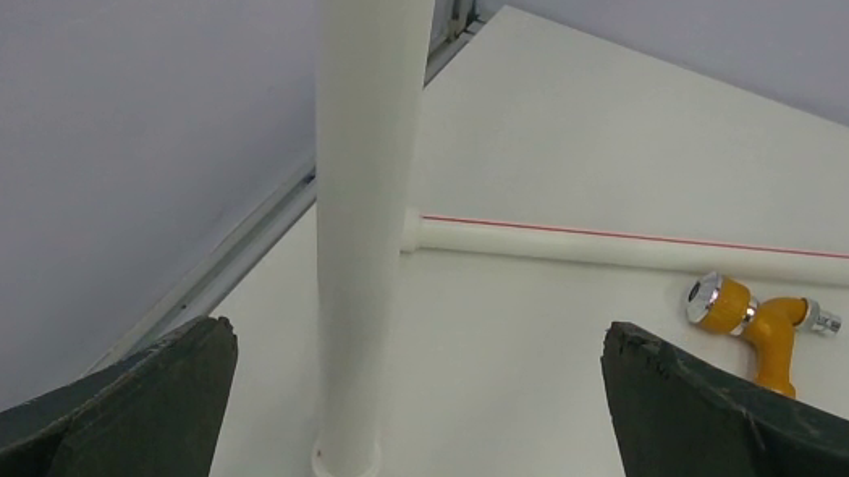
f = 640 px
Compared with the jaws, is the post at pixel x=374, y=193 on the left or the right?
left
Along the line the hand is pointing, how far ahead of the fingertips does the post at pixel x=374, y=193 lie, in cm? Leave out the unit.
5.6
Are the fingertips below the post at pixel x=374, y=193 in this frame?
yes
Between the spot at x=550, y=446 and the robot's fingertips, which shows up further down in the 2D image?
the spot at x=550, y=446
